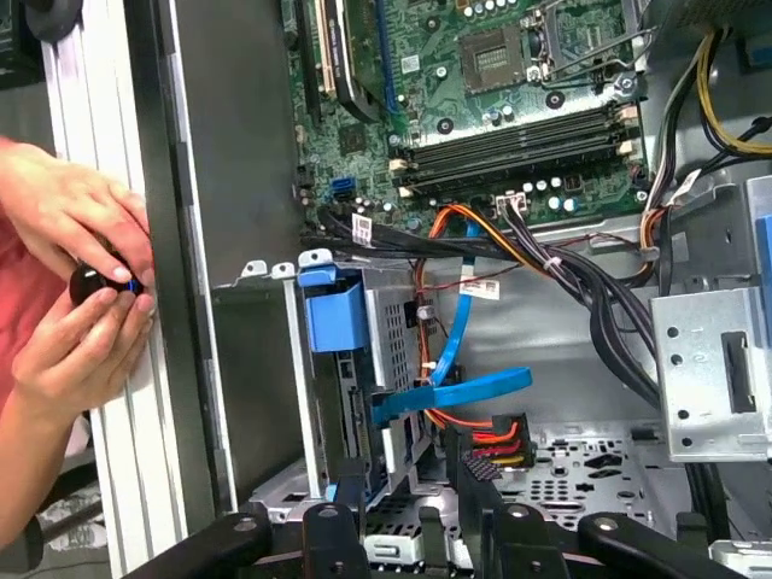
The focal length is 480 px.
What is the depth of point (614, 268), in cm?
32.3
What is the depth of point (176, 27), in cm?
23.6
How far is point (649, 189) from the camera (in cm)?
29.8
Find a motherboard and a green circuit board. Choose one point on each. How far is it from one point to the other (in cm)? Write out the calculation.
Motherboard: at (432, 103), depth ~ 34.7 cm
Green circuit board: at (432, 39), depth ~ 34.5 cm
Gap across the image ~ 4.6 cm
Depth gap = 34.7 - 34.5 = 0.2 cm
Distance = sqrt(gap across the image**2 + depth gap**2) = sqrt(4.6**2 + 0.2**2) = 4.6 cm
